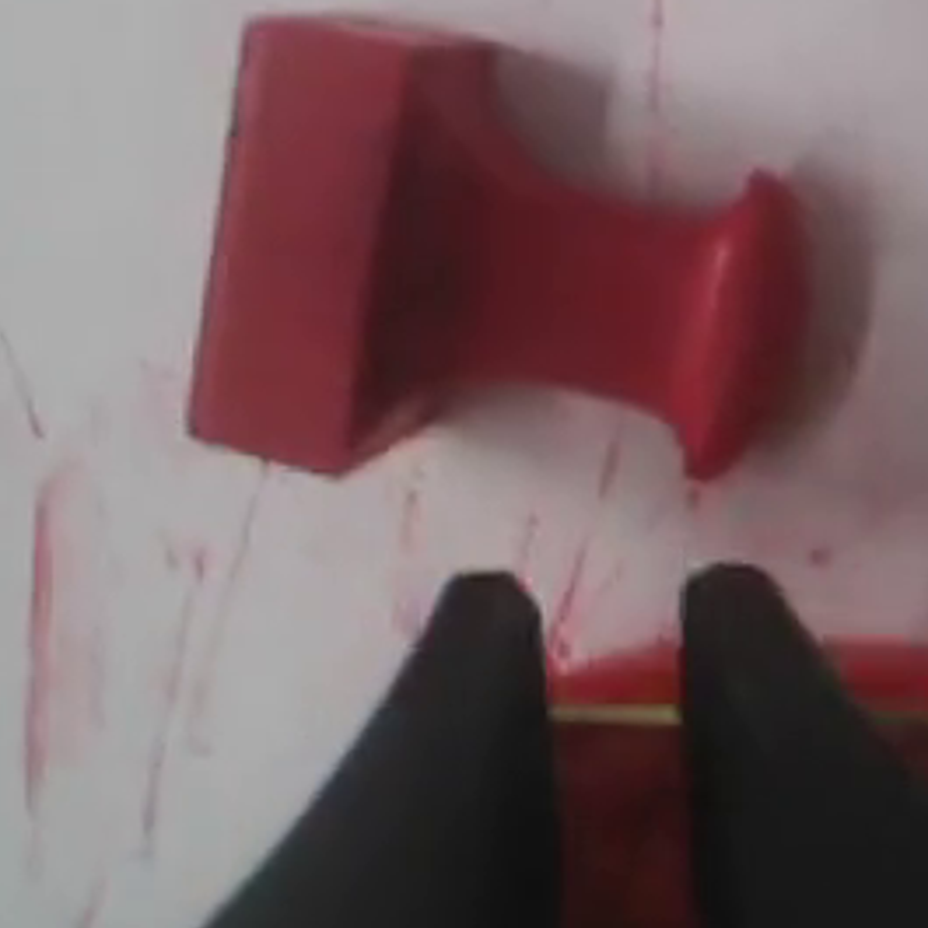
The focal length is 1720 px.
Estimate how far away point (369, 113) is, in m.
0.153
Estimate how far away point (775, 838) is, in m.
0.091
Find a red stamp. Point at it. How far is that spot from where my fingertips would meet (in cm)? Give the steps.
Where the fingertips would meet: at (593, 776), depth ≈ 12.0 cm
Red stamp: at (488, 295), depth ≈ 16.4 cm
Forward = object depth − fingertip depth = 16.4 − 12.0 = 4.4 cm
Right of the fingertips ≈ -0.9 cm
Down from the fingertips ≈ -3.3 cm
Straight-line distance = √(forward² + right² + down²) = √(4.4² + (-0.9)² + (-3.3)²) = 5.6 cm
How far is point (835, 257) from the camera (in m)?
0.160
